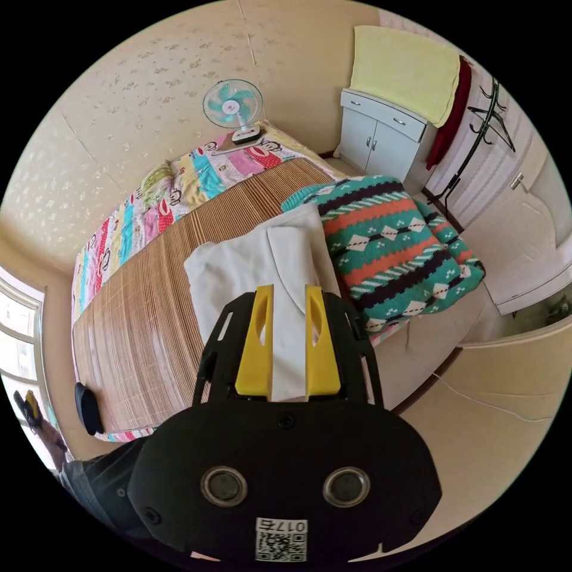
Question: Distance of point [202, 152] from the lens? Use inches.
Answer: Maybe 30.8 in.

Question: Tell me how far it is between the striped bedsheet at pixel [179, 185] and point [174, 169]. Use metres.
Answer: Estimated: 0.269 m.

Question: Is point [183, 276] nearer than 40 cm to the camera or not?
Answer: no

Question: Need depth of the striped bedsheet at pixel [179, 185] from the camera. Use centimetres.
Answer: The striped bedsheet at pixel [179, 185] sits about 70.0 cm away.

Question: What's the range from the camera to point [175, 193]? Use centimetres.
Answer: Point [175, 193] sits about 67.5 cm away.

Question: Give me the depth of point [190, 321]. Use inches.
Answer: Somewhere near 17.7 in.

